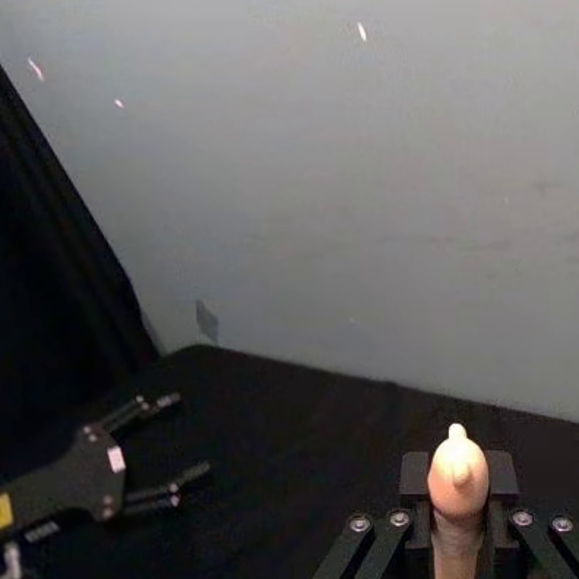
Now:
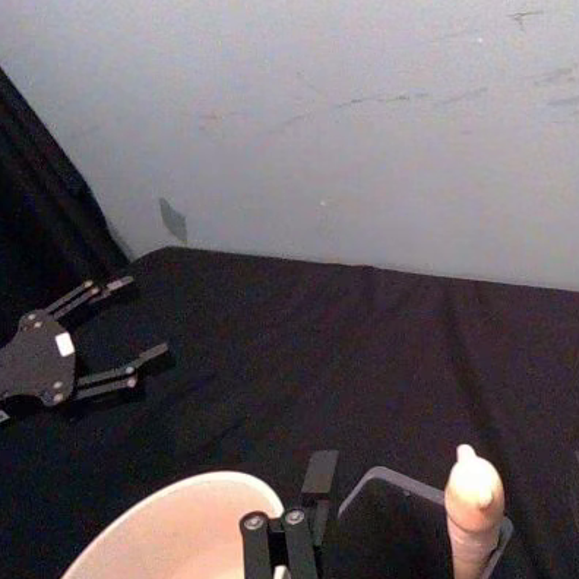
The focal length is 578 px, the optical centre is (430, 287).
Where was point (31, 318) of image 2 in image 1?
[86, 430]
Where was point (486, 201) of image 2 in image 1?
[506, 335]
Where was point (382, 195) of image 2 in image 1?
[409, 320]
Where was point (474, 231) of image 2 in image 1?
[494, 361]
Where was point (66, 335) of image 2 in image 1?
[118, 450]
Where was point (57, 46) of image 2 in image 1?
[124, 164]
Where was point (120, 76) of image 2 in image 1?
[177, 194]
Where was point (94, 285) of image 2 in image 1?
[144, 401]
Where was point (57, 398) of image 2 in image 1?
[107, 513]
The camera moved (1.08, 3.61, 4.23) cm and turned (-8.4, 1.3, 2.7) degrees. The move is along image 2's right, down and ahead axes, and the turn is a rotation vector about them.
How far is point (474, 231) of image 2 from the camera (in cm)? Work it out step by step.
Same point in image 1: (494, 361)
Lens distortion: small
Corrected for the turn = (494, 361) rotated by (8.4, -1.3, -2.7) degrees = (482, 273)
Disparity in y = 273 - 231 = 42 px
Pixels from centre = 273 - 287 = -14 px
Depth = (focal length · move down - pixels from centre · move ahead) / disparity = (578 · 3.61 - (-14) · 4.23) / 42 = (2086.58 - (-59.22)) / 42 = 2145.8 / 42 = 51.1 cm
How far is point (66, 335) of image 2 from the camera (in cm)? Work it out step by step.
Same point in image 1: (118, 450)
Lens distortion: small
Corrected for the turn = (118, 450) rotated by (8.4, -1.3, -2.7) degrees = (117, 377)
Disparity in x = 117 - 66 = 51 px
Pixels from centre = 117 - 430 = -313 px
Depth = (focal length · move right - pixels from centre · move ahead) / disparity = (578 · 1.08 - (-313) · 4.23) / 51 = (624.24 - (-1323.99)) / 51 = 1948.23 / 51 = 38.2 cm
